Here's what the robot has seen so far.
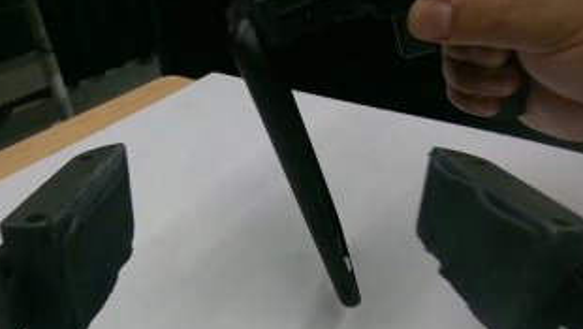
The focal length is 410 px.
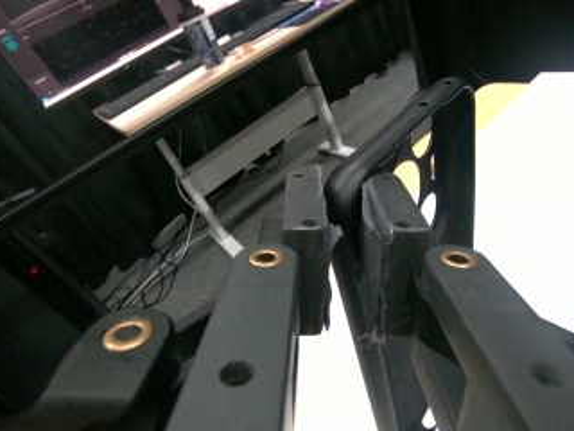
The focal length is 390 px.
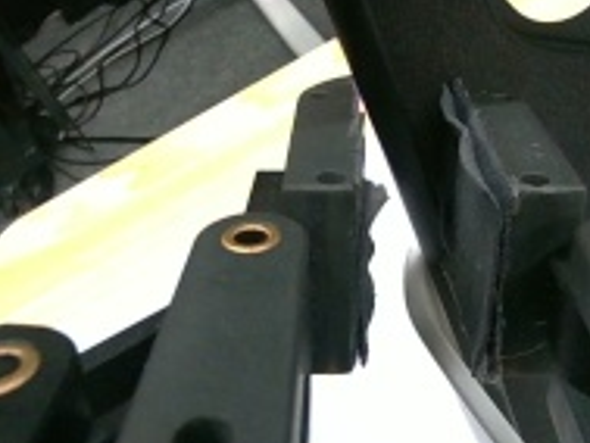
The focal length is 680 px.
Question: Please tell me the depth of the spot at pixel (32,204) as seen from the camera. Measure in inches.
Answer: 56.0

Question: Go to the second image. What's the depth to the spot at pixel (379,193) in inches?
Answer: 3.7

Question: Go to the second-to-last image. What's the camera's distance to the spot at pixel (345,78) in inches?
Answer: 98.8

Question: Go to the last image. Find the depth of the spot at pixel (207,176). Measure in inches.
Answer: 12.6

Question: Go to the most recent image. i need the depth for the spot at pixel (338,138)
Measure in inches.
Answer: 3.7

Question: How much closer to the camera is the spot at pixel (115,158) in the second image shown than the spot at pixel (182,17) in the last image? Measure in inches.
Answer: 30.5

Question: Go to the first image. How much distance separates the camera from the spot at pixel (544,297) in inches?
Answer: 3.1

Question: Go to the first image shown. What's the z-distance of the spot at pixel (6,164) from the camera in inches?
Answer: 16.7

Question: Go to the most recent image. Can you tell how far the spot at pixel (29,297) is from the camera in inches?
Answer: 12.2

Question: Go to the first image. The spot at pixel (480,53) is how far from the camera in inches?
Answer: 7.9

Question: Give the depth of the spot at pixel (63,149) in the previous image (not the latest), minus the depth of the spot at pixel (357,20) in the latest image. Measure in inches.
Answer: 67.1

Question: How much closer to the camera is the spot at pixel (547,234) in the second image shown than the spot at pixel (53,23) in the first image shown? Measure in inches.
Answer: 64.1

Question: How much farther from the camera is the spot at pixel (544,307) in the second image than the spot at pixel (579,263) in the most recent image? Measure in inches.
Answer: 9.6

